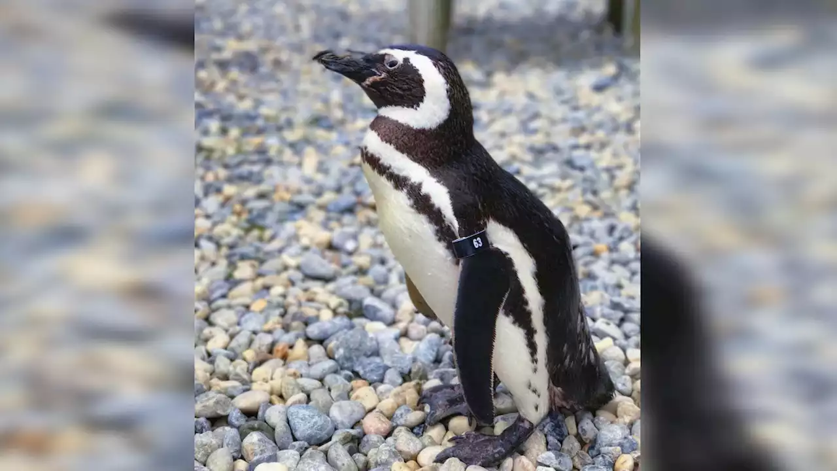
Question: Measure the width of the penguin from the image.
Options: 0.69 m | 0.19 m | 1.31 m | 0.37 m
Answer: 0.19 m

